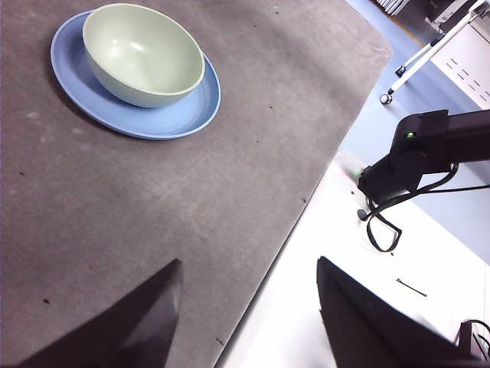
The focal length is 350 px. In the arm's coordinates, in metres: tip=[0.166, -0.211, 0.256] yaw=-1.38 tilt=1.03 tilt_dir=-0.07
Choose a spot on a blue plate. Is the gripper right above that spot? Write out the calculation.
Blue plate: at (186, 116)
Spot straight below the gripper: (142, 366)
Error right in the picture ≈ 0.001 m
Error up in the picture ≈ 0.284 m
Picture right, in the arm's axes = (cos(yaw), sin(yaw)) = (cos(-1.38), sin(-1.38)) = (0.190, -0.982)
Picture up, in the arm's axes = (-sin(yaw), cos(yaw)) = (0.982, 0.190)
Move = error right × picture right + error up × picture up = 0.001 × (0.190, -0.982) + 0.284 × (0.982, 0.190) = (0.279, 0.053) m
Goal = tip + move = (0.166, -0.211) + (0.279, 0.053) = (0.445, -0.158) m
Length of the move = √(0.279² + 0.053²) = 0.284 m
Lined up (within 0.02 m)? 0.284 ≥ 0.02, so no
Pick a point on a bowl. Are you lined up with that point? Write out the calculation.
Bowl: at (143, 57)
Spot straight below the gripper: (142, 366)
Error right in the picture ≈ -0.068 m
Error up in the picture ≈ 0.361 m
Picture right, in the arm's axes = (cos(yaw), sin(yaw)) = (cos(-1.38), sin(-1.38)) = (0.190, -0.982)
Picture up, in the arm's axes = (-sin(yaw), cos(yaw)) = (0.982, 0.190)
Move = error right × picture right + error up × picture up = -0.068 × (0.190, -0.982) + 0.361 × (0.982, 0.190) = (0.342, 0.135) m
Goal = tip + move = (0.166, -0.211) + (0.342, 0.135) = (0.508, -0.076) m
Length of the move = √(0.342² + 0.135²) = 0.368 m
Lined up (within 0.02 m)? 0.368 ≥ 0.02, so no
